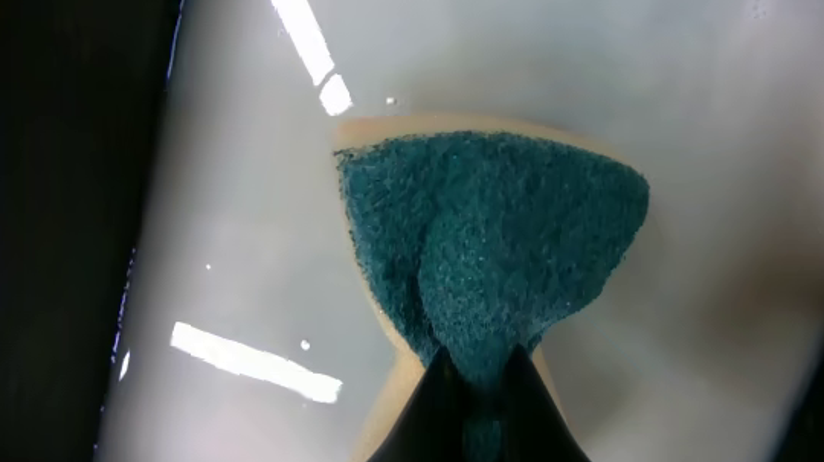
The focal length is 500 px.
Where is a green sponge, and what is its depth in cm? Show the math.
Position in the image: (495, 215)
Opposite edges: (340, 184), (557, 320)
Size in pixels = √((557 − 340)² + (320 − 184)²) = 256 px
Actual size ≈ 5.2 cm
Distance = focal length × actual size / size in pixels = 500 × 5.2 / 256 = 10.2 cm
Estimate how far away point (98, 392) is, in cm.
12.4
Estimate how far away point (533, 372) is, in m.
0.080
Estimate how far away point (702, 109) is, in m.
0.116
